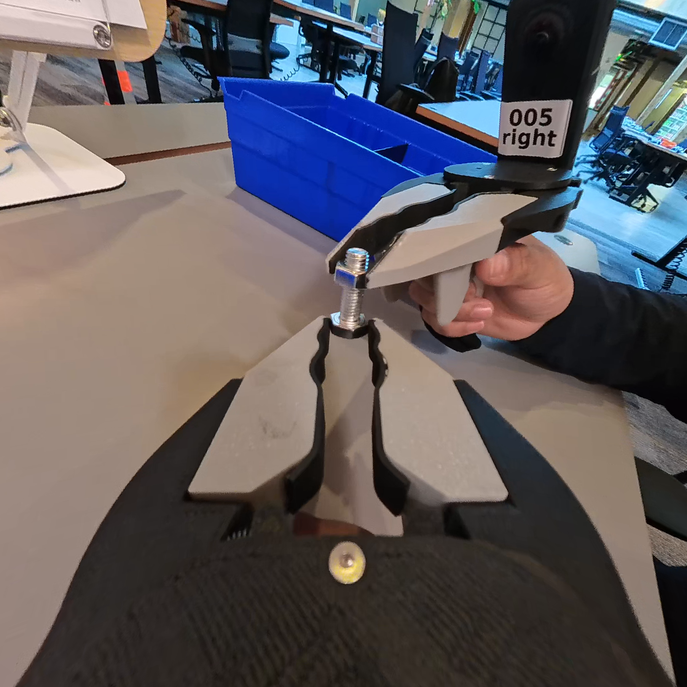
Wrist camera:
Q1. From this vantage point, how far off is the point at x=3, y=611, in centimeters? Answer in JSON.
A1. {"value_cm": 11.5}

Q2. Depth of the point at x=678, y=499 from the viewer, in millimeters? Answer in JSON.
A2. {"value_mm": 417}

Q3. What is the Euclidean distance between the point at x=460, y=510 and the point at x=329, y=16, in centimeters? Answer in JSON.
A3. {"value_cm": 430.0}

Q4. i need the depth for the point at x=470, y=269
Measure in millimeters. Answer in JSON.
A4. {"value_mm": 162}

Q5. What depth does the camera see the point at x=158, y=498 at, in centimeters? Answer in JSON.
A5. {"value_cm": 6.3}

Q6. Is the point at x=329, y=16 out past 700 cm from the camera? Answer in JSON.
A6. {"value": false}

